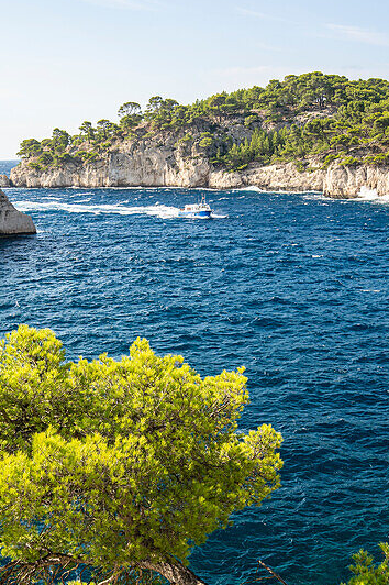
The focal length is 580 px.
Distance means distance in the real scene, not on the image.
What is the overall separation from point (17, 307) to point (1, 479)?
52540mm

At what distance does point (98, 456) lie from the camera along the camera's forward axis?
944 centimetres

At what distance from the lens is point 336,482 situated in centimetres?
2710

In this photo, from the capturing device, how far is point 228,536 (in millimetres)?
23288

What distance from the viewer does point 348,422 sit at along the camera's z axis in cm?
3353

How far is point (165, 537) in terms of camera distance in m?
10.1

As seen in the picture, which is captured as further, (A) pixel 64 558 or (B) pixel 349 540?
(B) pixel 349 540

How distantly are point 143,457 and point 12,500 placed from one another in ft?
7.83

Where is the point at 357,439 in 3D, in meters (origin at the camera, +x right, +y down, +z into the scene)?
(8.72, 7.97, 31.51)

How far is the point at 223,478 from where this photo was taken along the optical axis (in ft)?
37.2

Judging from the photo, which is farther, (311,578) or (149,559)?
(311,578)

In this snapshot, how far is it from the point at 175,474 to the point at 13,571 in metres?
3.68

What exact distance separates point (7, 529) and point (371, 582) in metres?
6.75

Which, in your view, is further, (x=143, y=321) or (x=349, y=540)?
(x=143, y=321)

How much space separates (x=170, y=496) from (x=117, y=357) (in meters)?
31.6

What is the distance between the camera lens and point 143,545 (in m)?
10.1

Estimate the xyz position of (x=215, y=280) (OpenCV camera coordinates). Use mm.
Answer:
(2355, -972, 71431)

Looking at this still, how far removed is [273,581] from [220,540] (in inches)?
124

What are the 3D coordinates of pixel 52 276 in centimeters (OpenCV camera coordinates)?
(-1805, -180, 7392)

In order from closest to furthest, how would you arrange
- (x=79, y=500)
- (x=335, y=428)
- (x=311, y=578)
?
1. (x=79, y=500)
2. (x=311, y=578)
3. (x=335, y=428)

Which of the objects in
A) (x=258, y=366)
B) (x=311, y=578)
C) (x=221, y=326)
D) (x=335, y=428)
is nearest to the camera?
(x=311, y=578)

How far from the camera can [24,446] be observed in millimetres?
11083

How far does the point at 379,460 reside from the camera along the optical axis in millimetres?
29137
